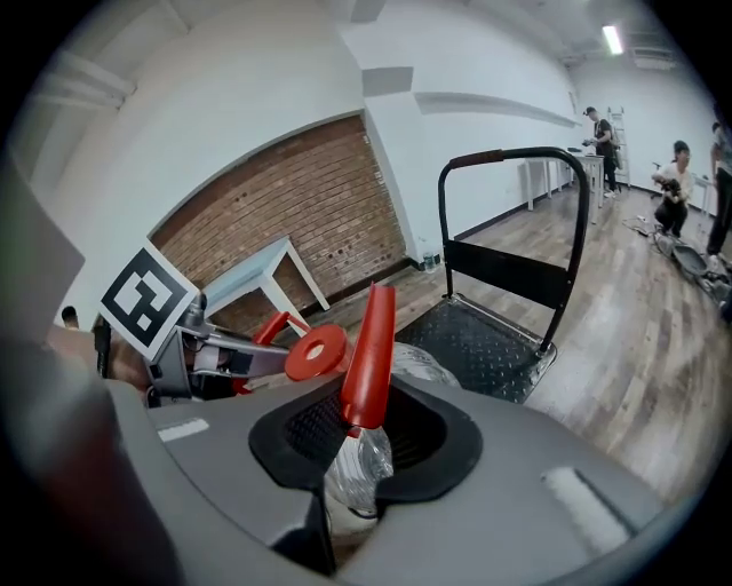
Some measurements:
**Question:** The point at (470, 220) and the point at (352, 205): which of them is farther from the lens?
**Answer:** The point at (470, 220).

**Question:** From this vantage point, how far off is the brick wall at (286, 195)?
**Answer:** Its depth is about 1.12 meters.

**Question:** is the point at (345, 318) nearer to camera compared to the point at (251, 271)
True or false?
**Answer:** False

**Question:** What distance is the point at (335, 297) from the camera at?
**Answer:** Maybe 1.57 meters.

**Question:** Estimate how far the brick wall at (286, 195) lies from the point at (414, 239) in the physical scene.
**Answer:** 1.06 meters or so.

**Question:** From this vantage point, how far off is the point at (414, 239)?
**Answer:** 1.36 meters.

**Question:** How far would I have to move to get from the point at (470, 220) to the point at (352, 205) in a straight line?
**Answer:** Around 1.28 meters.

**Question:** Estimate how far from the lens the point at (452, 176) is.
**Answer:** About 1.37 meters.

